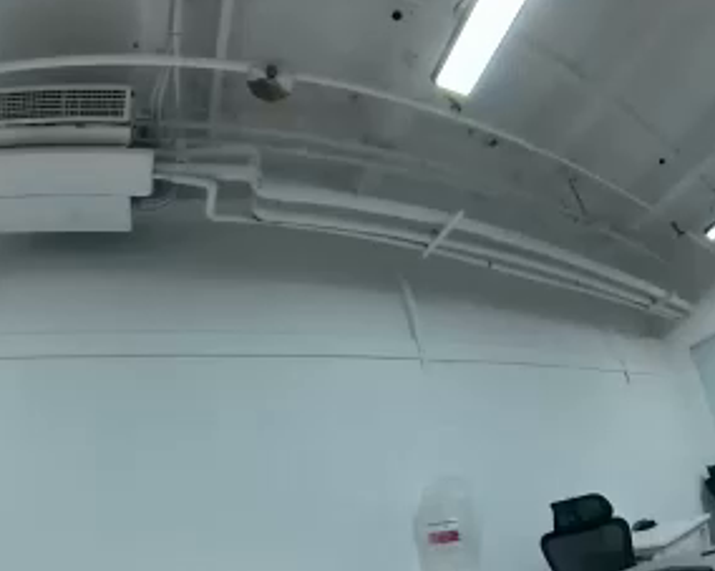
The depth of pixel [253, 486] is 1462 millimeters.
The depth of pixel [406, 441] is 1959 millimeters.
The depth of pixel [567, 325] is 3441 millimeters.
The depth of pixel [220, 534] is 1268 millimeters.
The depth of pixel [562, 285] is 3090 millimeters.
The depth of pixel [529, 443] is 2360 millimeters.
